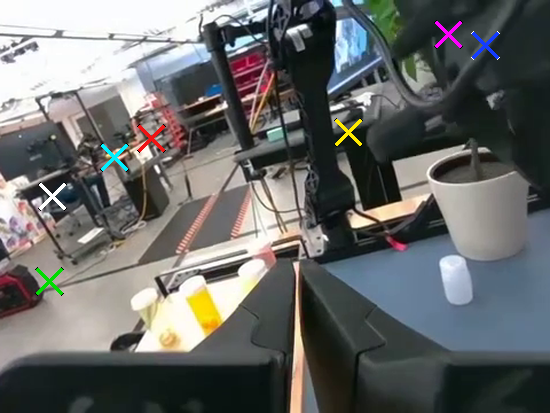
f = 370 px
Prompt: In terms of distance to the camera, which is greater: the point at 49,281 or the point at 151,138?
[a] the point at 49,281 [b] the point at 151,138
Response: [b] the point at 151,138

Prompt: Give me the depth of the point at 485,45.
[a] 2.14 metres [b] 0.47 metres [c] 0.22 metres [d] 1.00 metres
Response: [c] 0.22 metres

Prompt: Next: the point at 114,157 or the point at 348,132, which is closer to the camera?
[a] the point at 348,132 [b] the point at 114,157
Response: [a] the point at 348,132

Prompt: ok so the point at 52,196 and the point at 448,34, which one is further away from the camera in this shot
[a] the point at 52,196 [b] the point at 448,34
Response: [a] the point at 52,196

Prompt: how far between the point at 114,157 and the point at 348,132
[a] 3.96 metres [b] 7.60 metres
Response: [a] 3.96 metres

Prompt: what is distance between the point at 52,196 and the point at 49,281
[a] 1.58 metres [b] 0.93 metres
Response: [b] 0.93 metres

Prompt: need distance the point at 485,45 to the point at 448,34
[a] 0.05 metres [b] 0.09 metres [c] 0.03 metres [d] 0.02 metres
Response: [a] 0.05 metres

